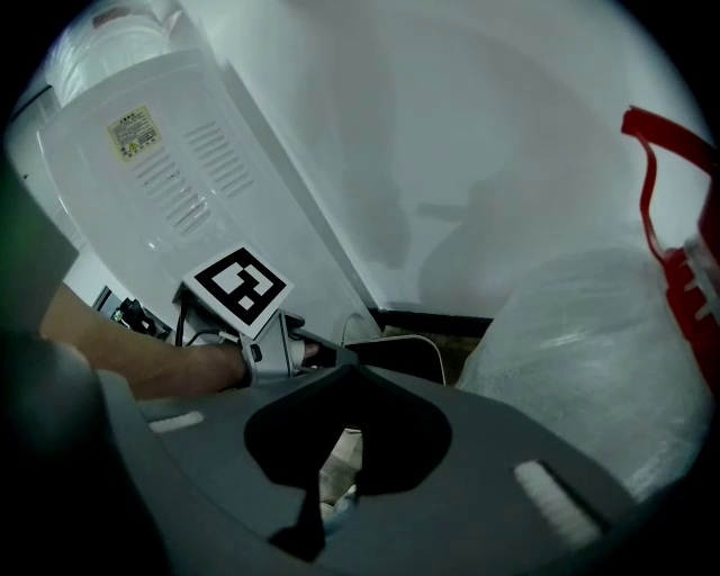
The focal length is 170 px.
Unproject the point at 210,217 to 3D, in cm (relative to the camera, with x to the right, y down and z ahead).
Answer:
(-18.9, -8.7, 16.5)

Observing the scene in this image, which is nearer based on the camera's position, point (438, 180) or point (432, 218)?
point (438, 180)

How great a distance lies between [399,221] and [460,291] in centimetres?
19.5

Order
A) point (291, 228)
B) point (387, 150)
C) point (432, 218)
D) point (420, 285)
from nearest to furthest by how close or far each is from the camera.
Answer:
point (387, 150) < point (432, 218) < point (291, 228) < point (420, 285)

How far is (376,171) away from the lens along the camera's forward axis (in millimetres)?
212

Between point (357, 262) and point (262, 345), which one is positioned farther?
point (357, 262)

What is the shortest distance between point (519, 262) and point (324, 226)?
1.154ft

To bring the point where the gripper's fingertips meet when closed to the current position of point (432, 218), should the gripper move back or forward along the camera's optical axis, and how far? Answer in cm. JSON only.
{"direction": "forward", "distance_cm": 12.7}

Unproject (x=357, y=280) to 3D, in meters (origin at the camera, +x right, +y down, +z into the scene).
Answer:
(-0.009, -0.015, 0.426)

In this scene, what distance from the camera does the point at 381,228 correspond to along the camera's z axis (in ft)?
0.947

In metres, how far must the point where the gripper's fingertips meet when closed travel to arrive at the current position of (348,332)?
0.316

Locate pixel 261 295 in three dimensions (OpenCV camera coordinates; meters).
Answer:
(-0.073, 0.006, 0.114)

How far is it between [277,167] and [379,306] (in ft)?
1.392

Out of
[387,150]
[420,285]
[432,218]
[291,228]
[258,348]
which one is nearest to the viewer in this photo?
[258,348]

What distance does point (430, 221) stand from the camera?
238mm

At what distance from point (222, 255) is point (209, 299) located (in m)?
0.039

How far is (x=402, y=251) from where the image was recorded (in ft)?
1.016

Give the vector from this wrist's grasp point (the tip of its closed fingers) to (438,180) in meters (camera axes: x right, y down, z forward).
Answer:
(0.107, -0.190, 0.081)

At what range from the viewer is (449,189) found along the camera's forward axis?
0.190 metres

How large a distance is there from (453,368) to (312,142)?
1.914ft

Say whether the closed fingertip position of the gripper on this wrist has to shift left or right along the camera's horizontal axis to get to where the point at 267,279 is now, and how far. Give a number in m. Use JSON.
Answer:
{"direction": "left", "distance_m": 0.067}

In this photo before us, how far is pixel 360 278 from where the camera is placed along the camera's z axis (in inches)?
16.95

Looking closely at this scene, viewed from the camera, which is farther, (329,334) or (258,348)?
(329,334)

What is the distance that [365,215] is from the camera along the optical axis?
0.917 ft

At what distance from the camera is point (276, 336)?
0.110m

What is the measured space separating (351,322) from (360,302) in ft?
0.189

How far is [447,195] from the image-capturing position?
7.77 inches
